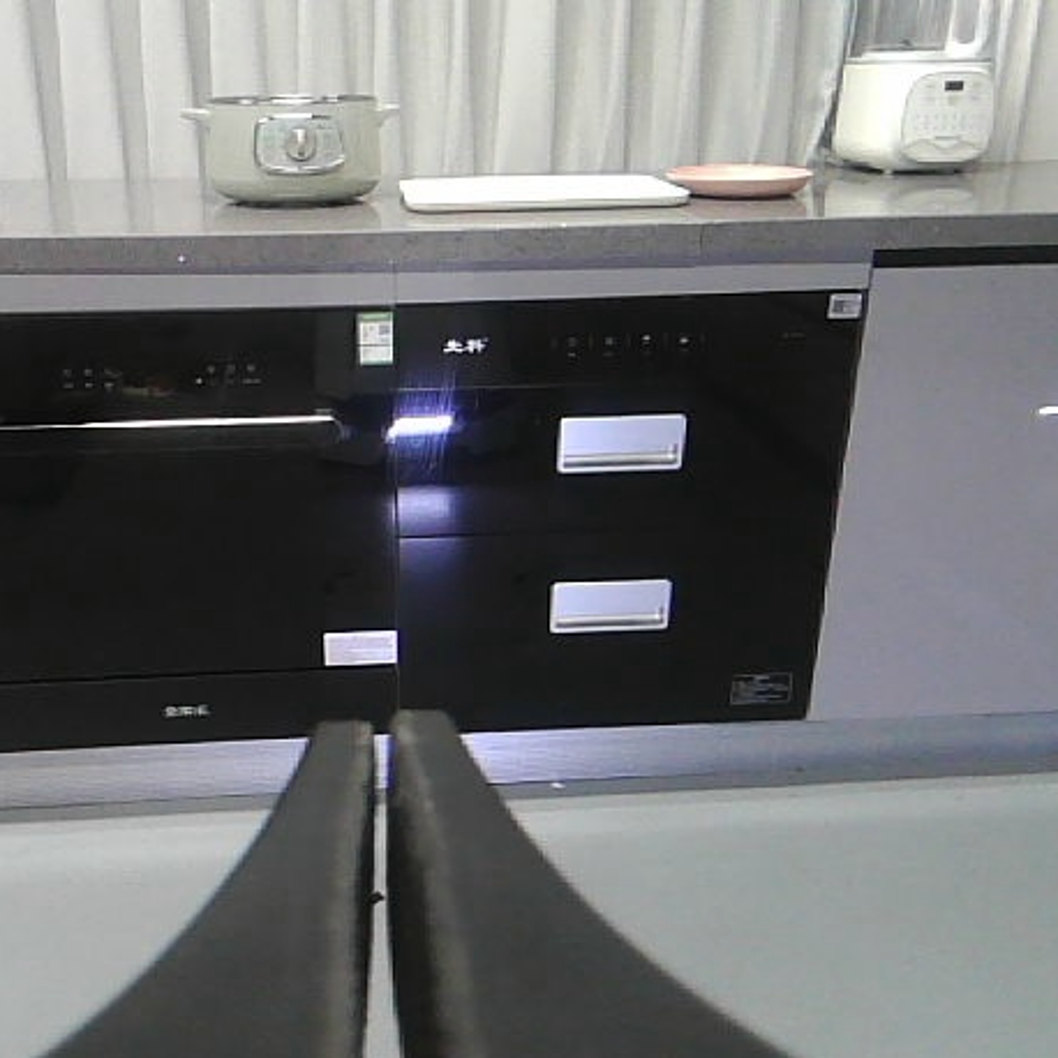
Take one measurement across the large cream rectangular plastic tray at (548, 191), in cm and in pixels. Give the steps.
Actual span ~ 37.4 cm
Edge pixels: (403, 195), (680, 188)
Apparent span = sqrt((680 - 403)**2 + (195 - 188)**2) = 277 px
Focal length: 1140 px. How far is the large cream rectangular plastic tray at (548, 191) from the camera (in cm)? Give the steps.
Distance from the camera = focal length * actual span / apparent span = 1140 * 37.4 / 277 = 153.9 cm
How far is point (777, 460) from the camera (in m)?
1.49
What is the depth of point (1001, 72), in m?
1.90
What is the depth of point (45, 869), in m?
1.56
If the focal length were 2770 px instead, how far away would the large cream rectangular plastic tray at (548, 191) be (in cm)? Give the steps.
Distance from the camera = focal length * actual span / apparent span = 2770 * 37.4 / 277 = 374.0 cm
